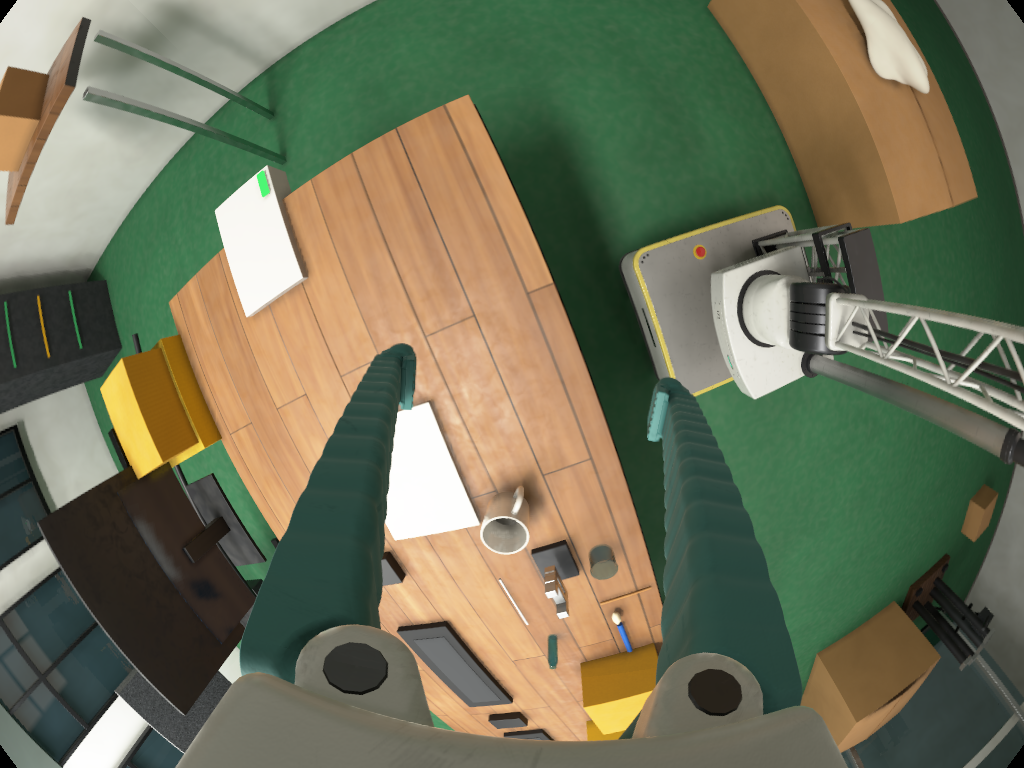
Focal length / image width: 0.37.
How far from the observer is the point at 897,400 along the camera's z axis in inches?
19.72

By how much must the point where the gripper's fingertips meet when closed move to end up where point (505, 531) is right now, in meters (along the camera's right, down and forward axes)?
(-0.031, 0.297, 0.427)

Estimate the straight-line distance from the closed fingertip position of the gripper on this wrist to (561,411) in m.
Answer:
0.39

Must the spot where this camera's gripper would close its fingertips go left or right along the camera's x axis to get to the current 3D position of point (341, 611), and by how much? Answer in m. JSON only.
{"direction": "left", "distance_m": 0.048}

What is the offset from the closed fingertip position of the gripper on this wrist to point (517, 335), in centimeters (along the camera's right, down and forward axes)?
(-0.8, -8.8, 35.6)

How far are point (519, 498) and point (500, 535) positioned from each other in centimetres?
12.0

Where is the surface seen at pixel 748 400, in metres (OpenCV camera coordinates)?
(1.030, 0.072, 1.423)

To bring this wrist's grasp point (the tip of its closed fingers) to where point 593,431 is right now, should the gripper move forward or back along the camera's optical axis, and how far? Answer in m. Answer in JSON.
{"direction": "forward", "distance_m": 0.390}

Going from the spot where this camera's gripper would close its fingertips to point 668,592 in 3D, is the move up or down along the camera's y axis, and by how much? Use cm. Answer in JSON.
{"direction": "down", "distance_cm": 6.0}

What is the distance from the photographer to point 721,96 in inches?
43.39

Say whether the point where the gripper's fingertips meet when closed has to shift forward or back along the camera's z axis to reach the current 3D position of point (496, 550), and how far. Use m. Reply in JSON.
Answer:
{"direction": "forward", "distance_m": 0.364}

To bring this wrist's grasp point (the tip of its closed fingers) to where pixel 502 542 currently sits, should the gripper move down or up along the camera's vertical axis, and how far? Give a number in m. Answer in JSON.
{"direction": "down", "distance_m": 0.307}

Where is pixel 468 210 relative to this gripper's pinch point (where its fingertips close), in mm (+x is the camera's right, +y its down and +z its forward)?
(-94, -306, 307)

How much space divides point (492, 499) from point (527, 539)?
11.4 centimetres

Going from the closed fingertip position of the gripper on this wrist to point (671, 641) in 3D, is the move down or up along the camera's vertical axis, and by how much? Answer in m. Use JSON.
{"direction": "down", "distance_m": 0.058}

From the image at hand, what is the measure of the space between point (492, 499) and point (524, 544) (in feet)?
0.38

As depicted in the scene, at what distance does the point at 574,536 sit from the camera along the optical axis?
0.75m

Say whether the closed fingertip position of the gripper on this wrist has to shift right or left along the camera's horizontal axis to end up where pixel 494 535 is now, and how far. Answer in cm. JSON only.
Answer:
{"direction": "left", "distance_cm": 5.2}

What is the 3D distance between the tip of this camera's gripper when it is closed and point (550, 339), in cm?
36.6

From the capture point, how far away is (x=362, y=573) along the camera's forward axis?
0.216 ft
